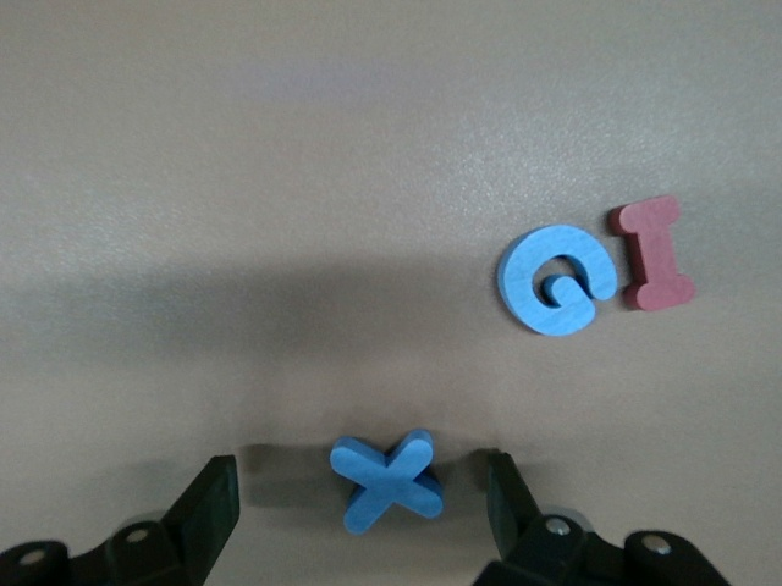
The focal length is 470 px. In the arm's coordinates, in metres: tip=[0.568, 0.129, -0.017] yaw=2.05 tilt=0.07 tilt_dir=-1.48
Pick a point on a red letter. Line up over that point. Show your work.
Red letter: at (657, 287)
Going straight down, the gripper lands at: (362, 466)
Gap right in the image ≈ 0.089 m
Gap up in the image ≈ 0.063 m
Image right, in the arm's axes = (cos(yaw), sin(yaw)) = (cos(2.05), sin(2.05)) = (-0.461, 0.887)
Image up, in the arm's axes = (-sin(yaw), cos(yaw)) = (-0.887, -0.461)
Move = gap right · image right + gap up · image up = 0.089 · (-0.461, 0.887) + 0.063 · (-0.887, -0.461) = (-0.097, 0.050) m
Target = tip + move = (0.568, 0.129) + (-0.097, 0.050) = (0.471, 0.179) m
Length of the move = √((-0.097)² + 0.050²) = 0.109 m
Lined up before the move (within 0.02 m)? 0.109 ≥ 0.02, so no
